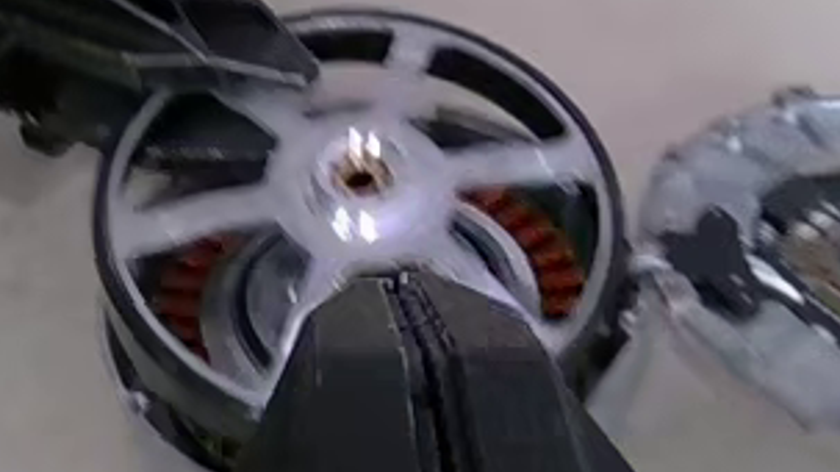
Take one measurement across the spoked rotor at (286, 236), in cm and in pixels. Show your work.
True size ≈ 8.5 cm
Endpoints: (103, 279), (608, 162)
Apparent size = √((608 − 103)² + (279 − 162)²) = 518 px
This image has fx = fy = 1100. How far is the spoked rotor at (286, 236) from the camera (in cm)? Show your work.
Depth = focal length × true size / apparent size = 1100 × 8.5 / 518 = 18.1 cm
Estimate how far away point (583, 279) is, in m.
0.17
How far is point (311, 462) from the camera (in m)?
0.07
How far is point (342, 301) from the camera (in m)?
0.09
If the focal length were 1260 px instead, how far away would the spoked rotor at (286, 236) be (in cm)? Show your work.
Depth = focal length × true size / apparent size = 1260 × 8.5 / 518 = 20.7 cm
